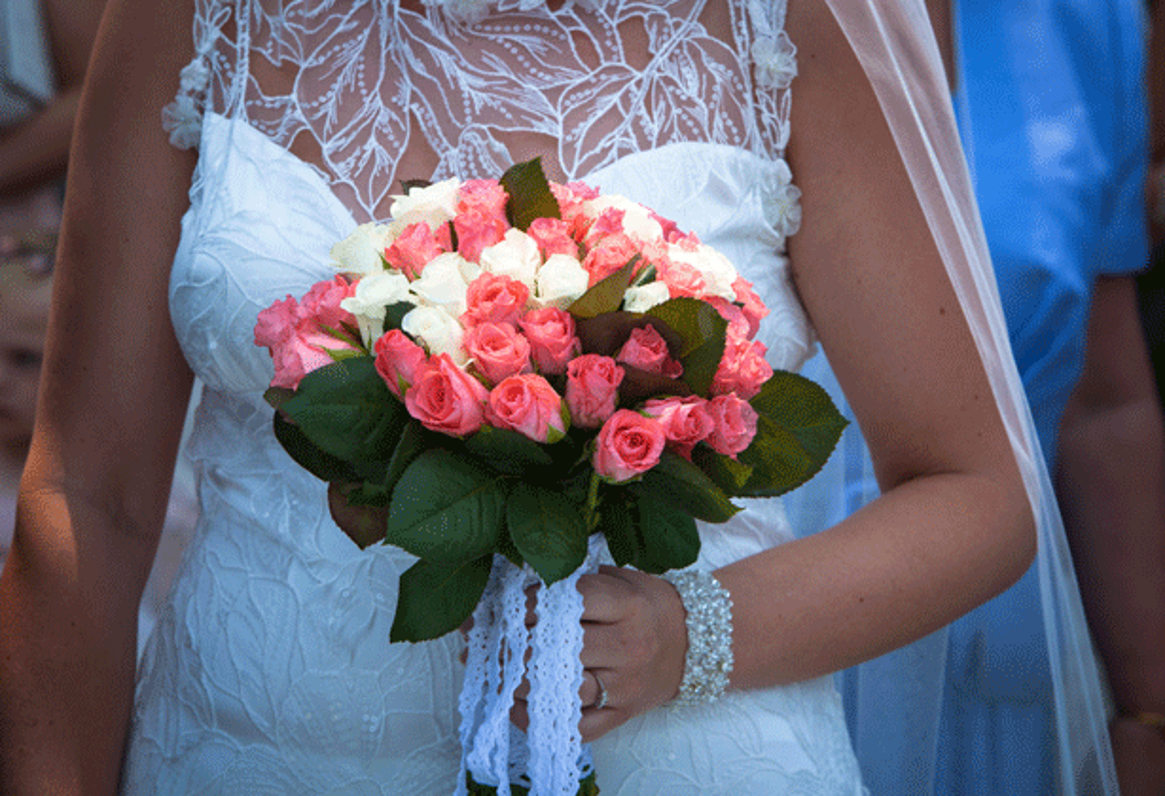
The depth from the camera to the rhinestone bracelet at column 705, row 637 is 71.9 cm.
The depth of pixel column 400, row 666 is 77.9 cm.
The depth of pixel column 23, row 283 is 103.2 cm.
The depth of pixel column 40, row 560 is 80.3 cm.
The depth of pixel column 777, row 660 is 75.0 cm.
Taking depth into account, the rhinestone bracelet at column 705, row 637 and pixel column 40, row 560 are 36.5 cm apart.
